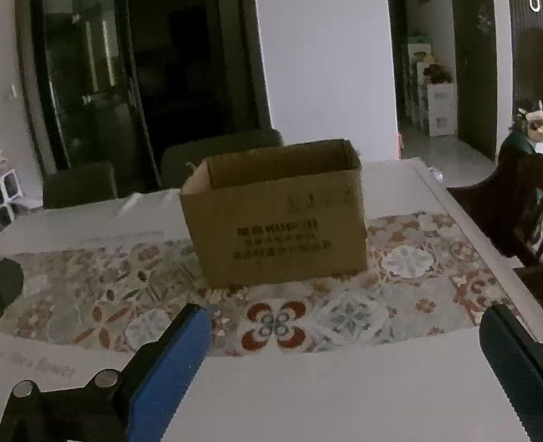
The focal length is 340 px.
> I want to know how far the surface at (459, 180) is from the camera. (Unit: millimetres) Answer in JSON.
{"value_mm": 2295}
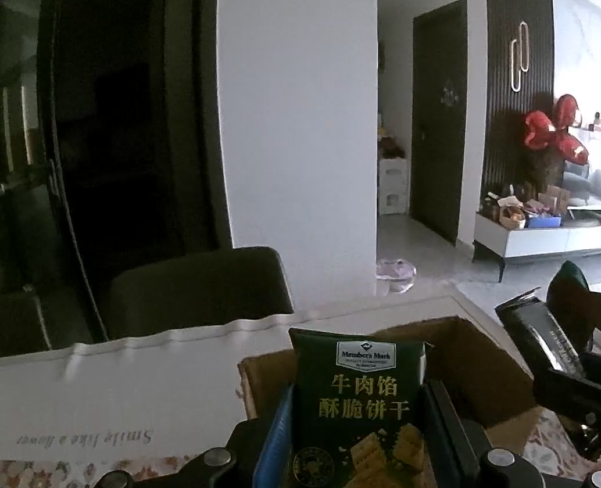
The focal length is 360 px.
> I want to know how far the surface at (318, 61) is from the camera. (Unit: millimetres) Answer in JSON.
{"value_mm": 1201}
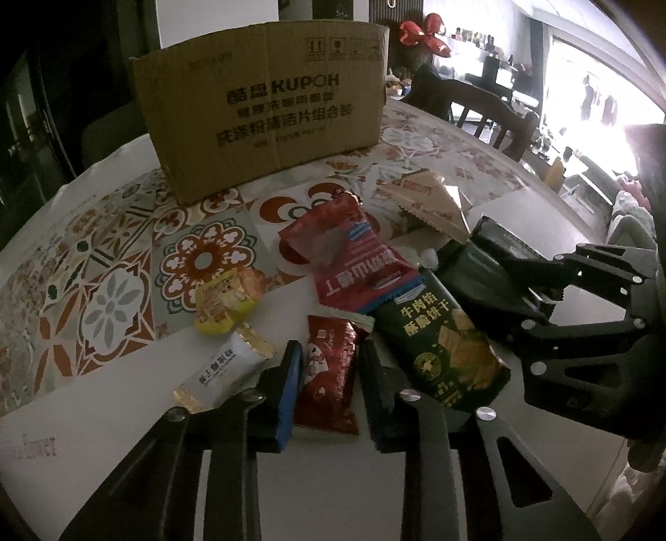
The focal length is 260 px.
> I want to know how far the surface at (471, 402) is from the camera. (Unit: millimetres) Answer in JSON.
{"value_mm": 101}
